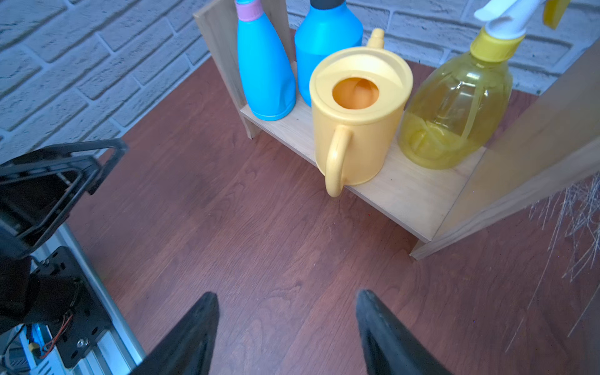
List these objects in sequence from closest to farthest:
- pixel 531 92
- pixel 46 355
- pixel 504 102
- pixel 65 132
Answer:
pixel 504 102 < pixel 46 355 < pixel 531 92 < pixel 65 132

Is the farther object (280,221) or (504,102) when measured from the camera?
(280,221)

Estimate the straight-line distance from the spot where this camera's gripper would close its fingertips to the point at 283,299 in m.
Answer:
0.242

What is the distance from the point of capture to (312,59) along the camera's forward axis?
27.1 cm

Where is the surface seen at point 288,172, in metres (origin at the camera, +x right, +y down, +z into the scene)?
(-0.002, -0.022, 0.407)

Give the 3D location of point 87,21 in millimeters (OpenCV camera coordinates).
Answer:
(-435, -328, 452)

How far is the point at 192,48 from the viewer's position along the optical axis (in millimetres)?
654

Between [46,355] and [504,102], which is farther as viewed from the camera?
[46,355]

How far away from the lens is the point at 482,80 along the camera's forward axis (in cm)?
18.2

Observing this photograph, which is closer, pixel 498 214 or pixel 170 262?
pixel 498 214

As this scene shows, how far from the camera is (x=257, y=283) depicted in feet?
1.072

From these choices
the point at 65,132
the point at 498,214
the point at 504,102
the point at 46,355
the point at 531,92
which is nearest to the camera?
the point at 498,214

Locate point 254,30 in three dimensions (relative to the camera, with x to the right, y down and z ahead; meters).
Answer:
(-0.042, -0.175, 0.257)

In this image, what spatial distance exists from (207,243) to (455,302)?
1.238 ft

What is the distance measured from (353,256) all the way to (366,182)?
11.3cm

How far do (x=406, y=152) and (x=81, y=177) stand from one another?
36.1 cm

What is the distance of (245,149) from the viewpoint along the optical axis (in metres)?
0.451

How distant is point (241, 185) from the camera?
1.349 feet

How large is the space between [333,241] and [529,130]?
24.3 centimetres

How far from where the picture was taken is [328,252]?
33.1 cm

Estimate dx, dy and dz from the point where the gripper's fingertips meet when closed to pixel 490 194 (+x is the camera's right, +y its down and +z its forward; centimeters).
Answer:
(15.5, -4.3, 6.7)

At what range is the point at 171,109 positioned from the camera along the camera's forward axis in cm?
54.8

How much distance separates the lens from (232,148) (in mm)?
457

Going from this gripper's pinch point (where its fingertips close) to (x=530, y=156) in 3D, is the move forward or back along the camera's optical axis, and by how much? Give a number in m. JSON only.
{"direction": "forward", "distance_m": 0.042}

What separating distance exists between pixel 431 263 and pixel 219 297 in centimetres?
31.7

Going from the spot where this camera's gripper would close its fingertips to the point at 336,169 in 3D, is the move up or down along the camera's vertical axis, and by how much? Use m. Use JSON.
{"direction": "up", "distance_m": 0.063}

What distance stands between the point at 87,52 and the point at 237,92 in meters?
0.403
